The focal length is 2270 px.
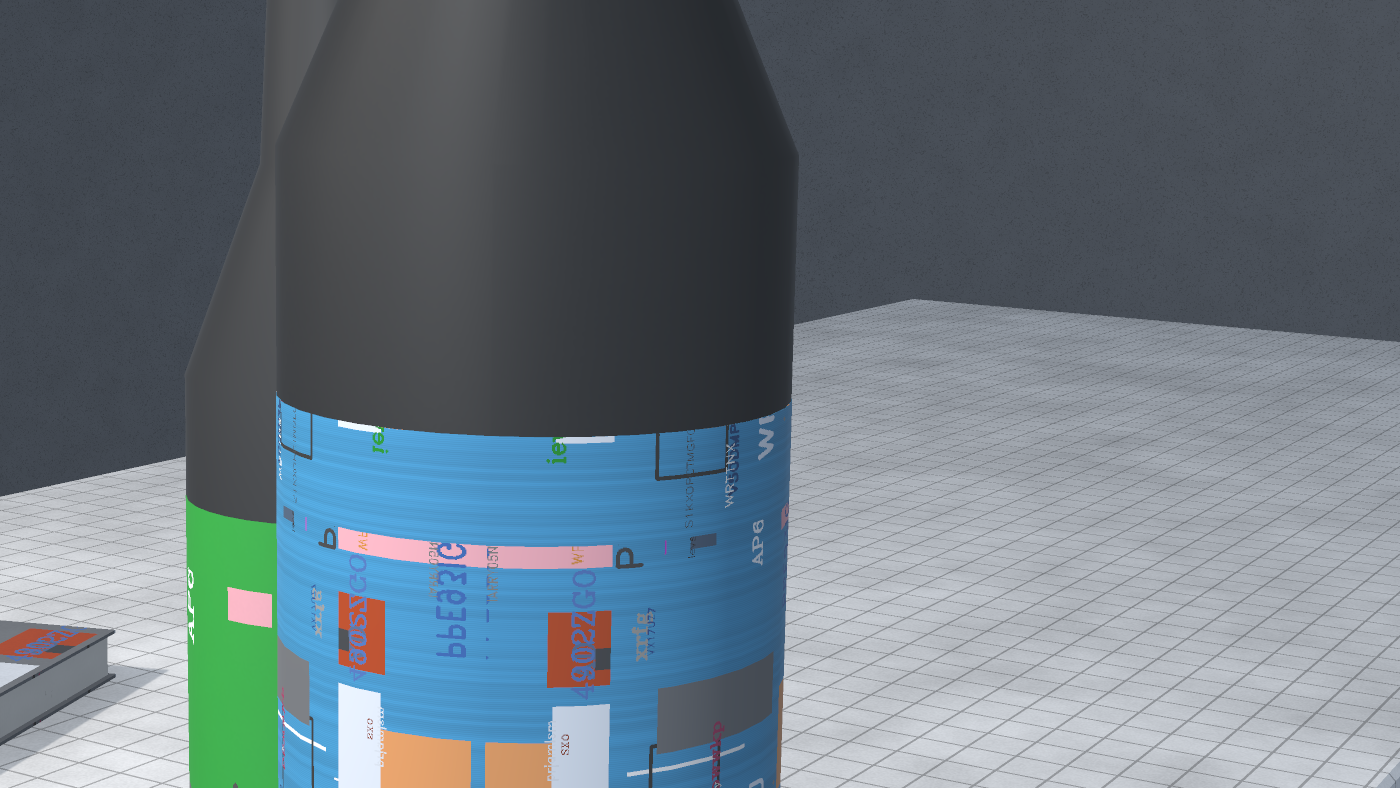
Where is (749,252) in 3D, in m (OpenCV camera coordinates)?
(0.007, -0.019, 0.311)

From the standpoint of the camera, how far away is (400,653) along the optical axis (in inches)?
12.12

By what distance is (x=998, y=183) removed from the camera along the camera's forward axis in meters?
3.650

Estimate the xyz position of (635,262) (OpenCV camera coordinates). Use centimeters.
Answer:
(-0.9, -1.7, 29.9)

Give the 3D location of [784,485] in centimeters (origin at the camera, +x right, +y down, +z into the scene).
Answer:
(1.2, 1.3, 33.0)

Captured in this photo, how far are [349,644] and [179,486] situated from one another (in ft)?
2.300

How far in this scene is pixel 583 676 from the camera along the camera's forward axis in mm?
306

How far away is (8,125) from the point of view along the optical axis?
14.126ft

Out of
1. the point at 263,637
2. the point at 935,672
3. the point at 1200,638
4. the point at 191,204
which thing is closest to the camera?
the point at 263,637

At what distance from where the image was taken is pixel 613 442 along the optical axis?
30.2 centimetres

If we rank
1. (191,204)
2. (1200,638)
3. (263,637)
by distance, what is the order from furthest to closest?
(191,204)
(1200,638)
(263,637)

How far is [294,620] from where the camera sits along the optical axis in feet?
1.059

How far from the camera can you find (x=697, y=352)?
12.07 inches

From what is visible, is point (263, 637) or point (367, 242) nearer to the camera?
point (367, 242)

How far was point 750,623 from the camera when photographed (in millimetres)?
322

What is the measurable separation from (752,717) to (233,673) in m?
0.126

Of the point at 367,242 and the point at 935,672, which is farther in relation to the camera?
the point at 935,672

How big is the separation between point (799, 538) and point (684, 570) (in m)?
0.611

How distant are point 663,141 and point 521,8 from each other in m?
0.026

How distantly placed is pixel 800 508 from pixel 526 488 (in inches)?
26.74

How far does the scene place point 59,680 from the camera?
0.673m

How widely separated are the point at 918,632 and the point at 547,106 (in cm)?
50.7

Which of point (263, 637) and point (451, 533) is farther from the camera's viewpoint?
point (263, 637)
